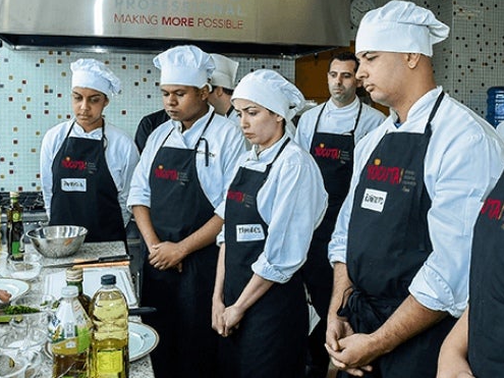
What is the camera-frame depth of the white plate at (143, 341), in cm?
135.0
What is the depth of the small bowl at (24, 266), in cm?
193.4
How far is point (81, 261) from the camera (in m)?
2.070
